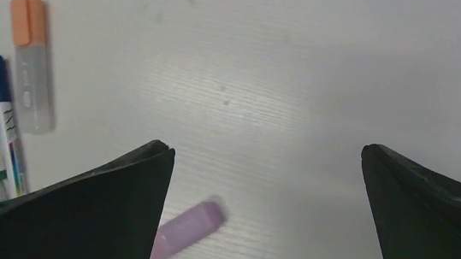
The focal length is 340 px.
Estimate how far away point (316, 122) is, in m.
0.263
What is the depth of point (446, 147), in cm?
25.3
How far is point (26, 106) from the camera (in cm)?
28.6
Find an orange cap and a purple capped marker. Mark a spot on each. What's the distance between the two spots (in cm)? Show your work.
Orange cap: pixel (27, 20), depth: about 28.2 cm
Purple capped marker: pixel (188, 226), depth: about 25.0 cm
Gap in the image plane: about 21.8 cm
Depth gap = 28.2 - 25.0 = 3.2 cm
Total distance = sqrt(gap in the image plane^2 + depth gap^2) = sqrt(21.8^2 + 3.2^2) = 22.0 cm
